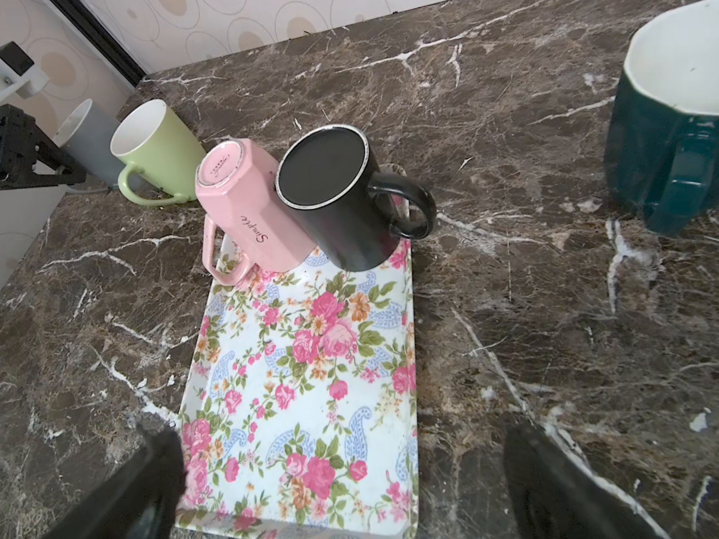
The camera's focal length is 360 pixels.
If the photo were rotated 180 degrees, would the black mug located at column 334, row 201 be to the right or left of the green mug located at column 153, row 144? left
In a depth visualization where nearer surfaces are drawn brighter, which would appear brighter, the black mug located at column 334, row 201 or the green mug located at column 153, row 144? the black mug
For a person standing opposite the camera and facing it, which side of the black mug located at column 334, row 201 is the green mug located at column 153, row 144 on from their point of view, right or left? right
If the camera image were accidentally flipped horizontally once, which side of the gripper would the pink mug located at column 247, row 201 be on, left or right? right
